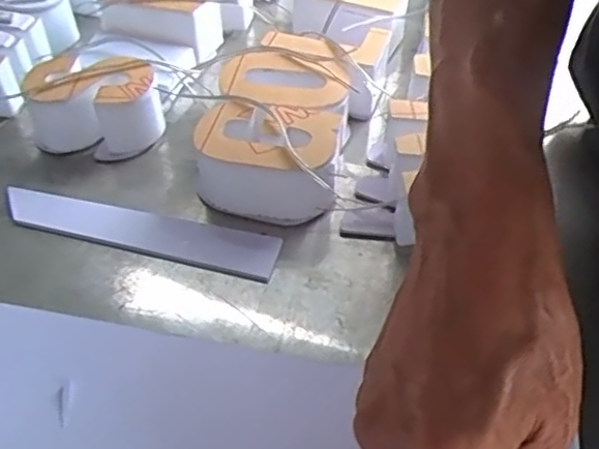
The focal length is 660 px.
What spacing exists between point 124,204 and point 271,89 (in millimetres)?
119

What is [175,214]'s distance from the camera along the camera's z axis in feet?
1.358

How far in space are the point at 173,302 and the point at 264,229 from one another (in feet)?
0.236

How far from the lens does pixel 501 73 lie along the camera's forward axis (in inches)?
9.66

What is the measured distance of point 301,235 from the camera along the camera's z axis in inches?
15.84

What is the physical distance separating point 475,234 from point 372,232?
171 mm

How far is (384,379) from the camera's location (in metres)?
0.235

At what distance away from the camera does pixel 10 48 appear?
46.8cm

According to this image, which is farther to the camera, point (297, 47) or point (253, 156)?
point (297, 47)

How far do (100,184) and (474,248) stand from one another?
0.919 feet

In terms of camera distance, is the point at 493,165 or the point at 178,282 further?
the point at 178,282

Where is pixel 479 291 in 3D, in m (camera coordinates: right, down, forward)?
(0.060, 0.022, 0.222)

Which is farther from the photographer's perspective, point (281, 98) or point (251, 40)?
point (251, 40)

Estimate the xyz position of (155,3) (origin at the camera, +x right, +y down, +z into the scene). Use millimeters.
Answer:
(-108, -166, 500)

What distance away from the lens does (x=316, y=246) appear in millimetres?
398

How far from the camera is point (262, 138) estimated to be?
0.397 metres

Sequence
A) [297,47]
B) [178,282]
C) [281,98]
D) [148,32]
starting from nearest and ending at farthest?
[178,282] < [281,98] < [297,47] < [148,32]

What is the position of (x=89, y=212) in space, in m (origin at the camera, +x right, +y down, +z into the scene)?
(-0.131, -0.007, 0.413)

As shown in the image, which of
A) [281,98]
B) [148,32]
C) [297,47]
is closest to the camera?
[281,98]

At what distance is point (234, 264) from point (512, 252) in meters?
0.194

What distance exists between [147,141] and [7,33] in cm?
13.6

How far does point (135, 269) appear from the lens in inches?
14.96

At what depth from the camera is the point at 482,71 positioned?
0.814ft
